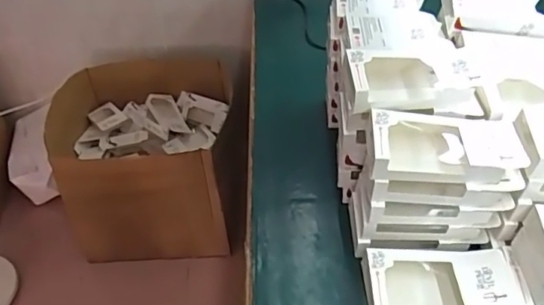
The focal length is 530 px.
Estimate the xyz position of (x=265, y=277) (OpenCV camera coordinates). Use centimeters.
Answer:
(-0.9, 18.2, 77.0)

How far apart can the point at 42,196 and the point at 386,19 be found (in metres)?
1.50

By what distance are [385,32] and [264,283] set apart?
16.62 inches

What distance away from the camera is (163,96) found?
186.0 cm

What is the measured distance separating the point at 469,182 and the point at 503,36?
303 millimetres

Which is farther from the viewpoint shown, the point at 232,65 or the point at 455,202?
the point at 232,65

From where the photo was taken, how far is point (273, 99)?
1239mm

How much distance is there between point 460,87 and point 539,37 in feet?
0.79

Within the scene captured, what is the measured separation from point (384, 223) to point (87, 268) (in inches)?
49.99

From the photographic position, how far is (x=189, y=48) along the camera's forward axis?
70.12 inches

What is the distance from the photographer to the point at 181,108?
1.87 m

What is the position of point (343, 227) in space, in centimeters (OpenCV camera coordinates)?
(11.8, 12.4, 87.8)

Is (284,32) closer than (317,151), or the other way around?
(317,151)

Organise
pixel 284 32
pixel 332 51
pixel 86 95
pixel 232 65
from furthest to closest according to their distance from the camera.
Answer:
1. pixel 86 95
2. pixel 232 65
3. pixel 284 32
4. pixel 332 51

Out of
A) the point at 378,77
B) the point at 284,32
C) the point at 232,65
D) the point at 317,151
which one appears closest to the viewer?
the point at 378,77

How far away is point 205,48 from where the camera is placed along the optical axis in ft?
5.79

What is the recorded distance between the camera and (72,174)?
150.0 centimetres

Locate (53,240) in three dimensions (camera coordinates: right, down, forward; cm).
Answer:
(-73.6, 29.6, 177.2)

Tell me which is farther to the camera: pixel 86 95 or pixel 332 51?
pixel 86 95

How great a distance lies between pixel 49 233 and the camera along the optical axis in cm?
178.7

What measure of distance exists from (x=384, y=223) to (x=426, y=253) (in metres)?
0.07

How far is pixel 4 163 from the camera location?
6.150 ft

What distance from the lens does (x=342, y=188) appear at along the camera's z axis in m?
0.86
